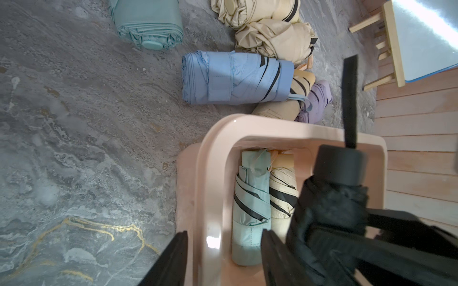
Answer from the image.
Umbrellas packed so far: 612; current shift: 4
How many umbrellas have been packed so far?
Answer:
612 umbrellas
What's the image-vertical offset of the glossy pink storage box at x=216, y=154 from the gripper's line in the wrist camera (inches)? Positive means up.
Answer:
+1.7
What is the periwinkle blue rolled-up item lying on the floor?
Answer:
A folded umbrella
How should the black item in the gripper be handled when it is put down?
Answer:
Lower it gently and keep it closed so its fabric doesn't snag or unfold.
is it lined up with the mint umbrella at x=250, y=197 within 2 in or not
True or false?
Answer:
False
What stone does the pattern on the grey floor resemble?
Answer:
Marble
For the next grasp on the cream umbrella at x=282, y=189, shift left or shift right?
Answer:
right
